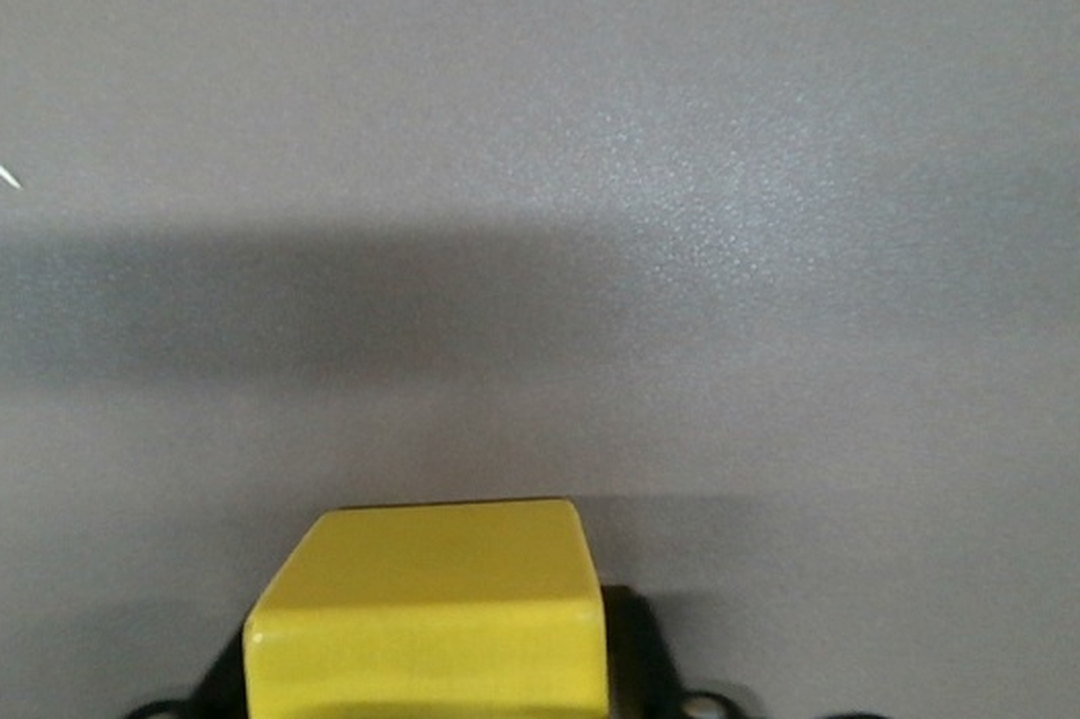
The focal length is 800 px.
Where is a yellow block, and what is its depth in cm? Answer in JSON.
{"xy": [425, 642], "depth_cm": 10.9}
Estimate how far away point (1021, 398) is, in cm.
15.8
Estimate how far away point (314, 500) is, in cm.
16.0
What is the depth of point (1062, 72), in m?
0.152
